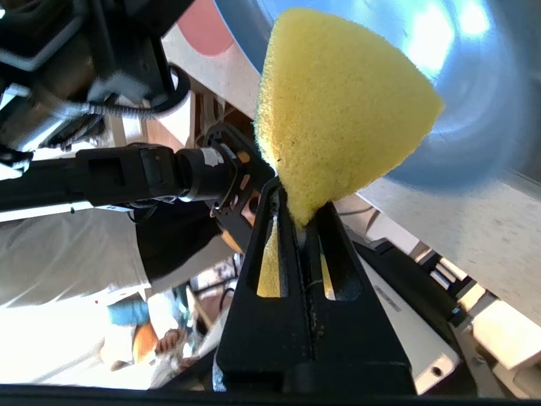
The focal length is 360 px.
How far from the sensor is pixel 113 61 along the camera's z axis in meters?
0.20

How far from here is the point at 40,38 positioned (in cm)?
21.3

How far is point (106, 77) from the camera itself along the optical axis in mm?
208

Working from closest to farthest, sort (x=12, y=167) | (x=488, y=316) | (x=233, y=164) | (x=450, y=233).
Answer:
(x=12, y=167)
(x=450, y=233)
(x=233, y=164)
(x=488, y=316)

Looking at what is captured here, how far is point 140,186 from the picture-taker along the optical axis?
49.7 centimetres

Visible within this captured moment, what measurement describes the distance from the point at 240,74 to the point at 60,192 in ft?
0.95

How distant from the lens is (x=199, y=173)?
0.57 metres

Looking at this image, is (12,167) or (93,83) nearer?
(93,83)

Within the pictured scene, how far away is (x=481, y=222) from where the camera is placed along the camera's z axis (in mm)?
312

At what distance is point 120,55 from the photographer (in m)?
0.21

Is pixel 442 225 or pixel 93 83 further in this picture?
pixel 442 225

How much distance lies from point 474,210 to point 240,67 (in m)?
0.36

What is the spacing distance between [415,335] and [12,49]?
48.4 centimetres

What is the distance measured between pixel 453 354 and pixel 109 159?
49.4 cm

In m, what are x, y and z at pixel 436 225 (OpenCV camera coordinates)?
(0.157, 0.022, 0.349)

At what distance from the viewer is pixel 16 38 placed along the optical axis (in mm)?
212

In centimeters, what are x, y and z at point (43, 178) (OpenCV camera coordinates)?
(-27.6, -3.0, 42.9)

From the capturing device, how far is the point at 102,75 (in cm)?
20.8

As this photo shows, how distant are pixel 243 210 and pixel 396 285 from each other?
10.39 inches

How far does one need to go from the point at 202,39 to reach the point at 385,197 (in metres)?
0.35

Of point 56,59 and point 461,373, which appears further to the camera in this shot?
point 461,373

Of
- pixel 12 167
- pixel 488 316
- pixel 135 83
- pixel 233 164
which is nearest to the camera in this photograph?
pixel 135 83

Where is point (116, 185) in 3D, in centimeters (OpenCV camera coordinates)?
(-20.7, -2.3, 47.9)
